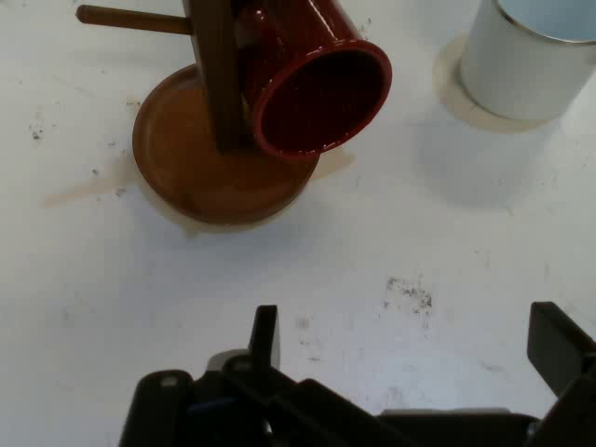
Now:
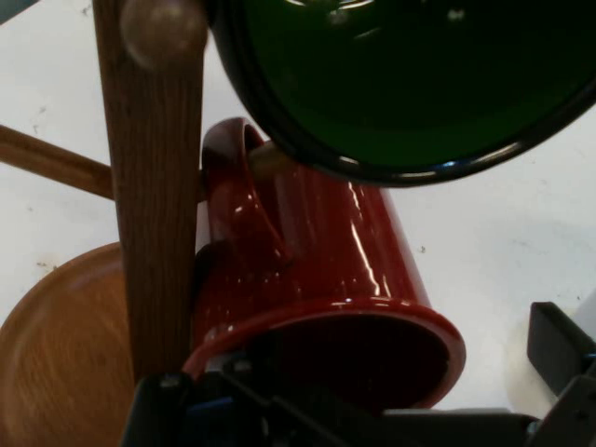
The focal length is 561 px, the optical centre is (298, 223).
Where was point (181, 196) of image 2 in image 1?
[226, 22]
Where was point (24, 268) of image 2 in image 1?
[121, 108]
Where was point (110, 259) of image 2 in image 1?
[172, 86]
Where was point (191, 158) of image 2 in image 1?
out of view
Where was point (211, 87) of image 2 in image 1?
out of view
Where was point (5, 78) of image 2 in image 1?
out of view
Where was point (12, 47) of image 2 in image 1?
out of view
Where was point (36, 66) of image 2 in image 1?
out of view
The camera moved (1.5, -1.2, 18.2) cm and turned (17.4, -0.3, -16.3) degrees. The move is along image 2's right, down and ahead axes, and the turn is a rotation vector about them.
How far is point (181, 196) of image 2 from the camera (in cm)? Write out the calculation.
Match in image 1: (226, 22)
Lens distortion: small
With the camera's turn undone = (226, 22) rotated by (-17.4, 0.3, 16.3) degrees = (266, 188)
Shift in x = 266 - 181 = 85 px
Pixels from centre = 266 - 298 = -32 px
Depth = (focal length * move right - pixels from centre * move ahead) / shift = (561 * 1.5 - (-32) * 18.2) / 85 = (841.5 - (-582.4)) / 85 = 1423.9 / 85 = 16.8 cm
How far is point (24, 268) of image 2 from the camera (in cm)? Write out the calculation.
Match in image 1: (121, 108)
Lens distortion: small
With the camera's turn undone = (121, 108) rotated by (-17.4, 0.3, 16.3) degrees = (144, 235)
Shift in x = 144 - 24 = 120 px
Pixels from centre = 144 - 298 = -154 px
Depth = (focal length * move right - pixels from centre * move ahead) / shift = (561 * 1.5 - (-154) * 18.2) / 120 = (841.5 - (-2802.8)) / 120 = 3644.3 / 120 = 30.4 cm
